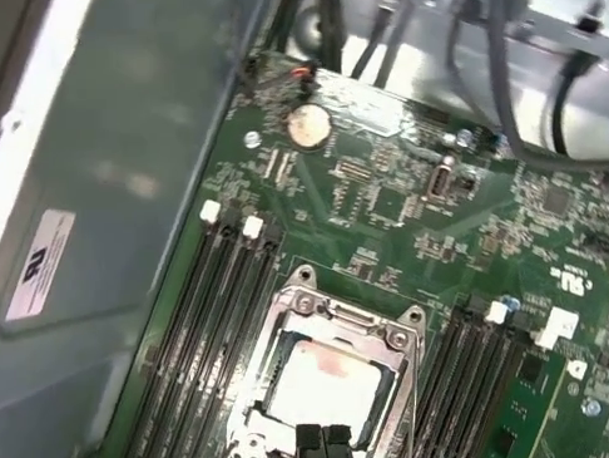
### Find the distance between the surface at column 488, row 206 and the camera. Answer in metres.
Around 0.238 m.

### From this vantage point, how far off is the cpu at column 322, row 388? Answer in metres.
Around 0.225 m.

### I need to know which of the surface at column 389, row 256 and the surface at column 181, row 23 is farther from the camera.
The surface at column 389, row 256.

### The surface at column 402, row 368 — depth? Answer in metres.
Around 0.230 m.

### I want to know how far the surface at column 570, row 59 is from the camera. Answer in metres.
Around 0.253 m.

